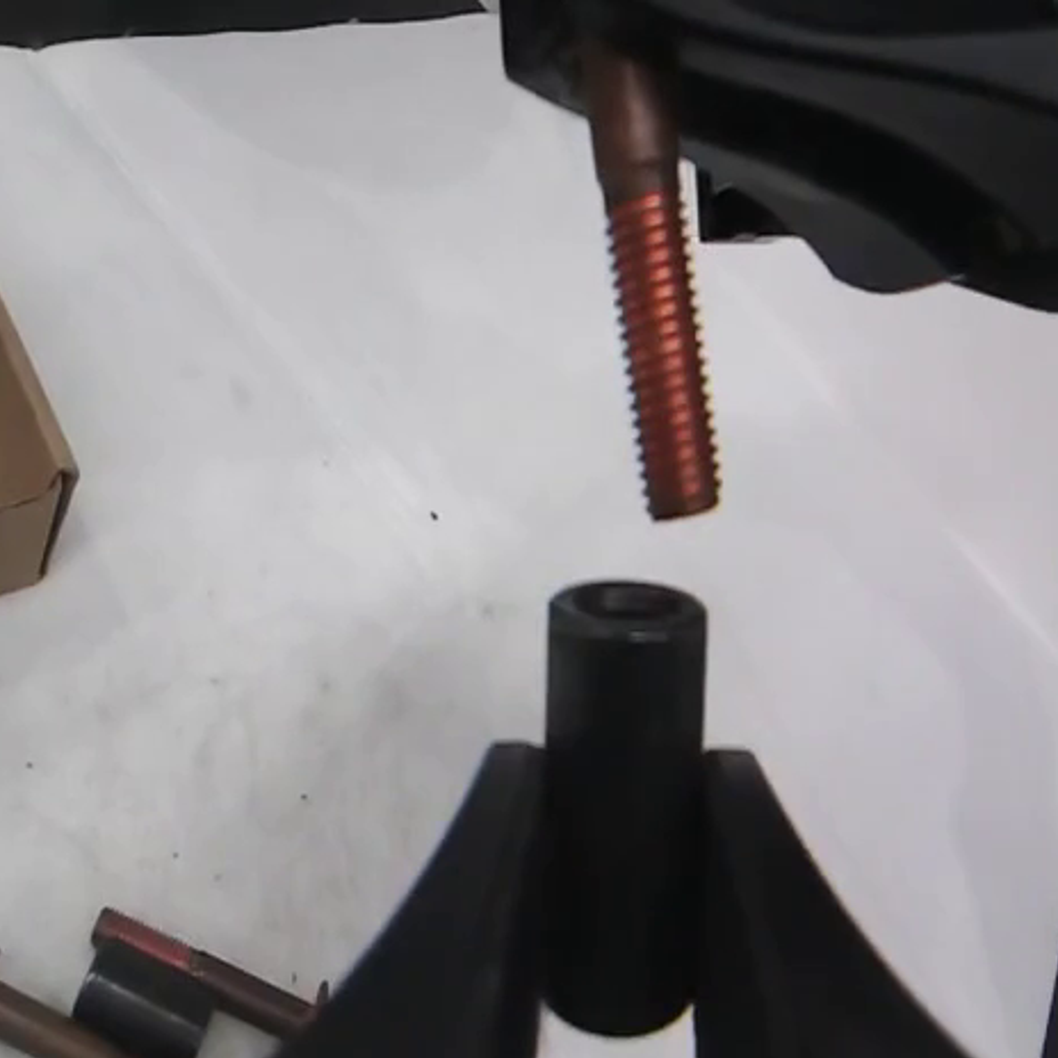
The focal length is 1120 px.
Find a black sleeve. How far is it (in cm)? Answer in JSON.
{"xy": [621, 687], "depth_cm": 9.8}
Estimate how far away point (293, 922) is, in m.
0.282
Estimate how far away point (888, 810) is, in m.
0.418
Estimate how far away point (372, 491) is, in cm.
38.6
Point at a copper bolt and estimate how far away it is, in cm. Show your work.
Location: (653, 343)
Edge pixels: (623, 58), (684, 517)
Size in the image = sqrt((684 - 623)^2 + (517 - 58)^2) = 463 px
True size: about 4.1 cm
Distance from the camera = focal length * true size / size in the image = 1120 * 4.1 / 463 = 9.9 cm
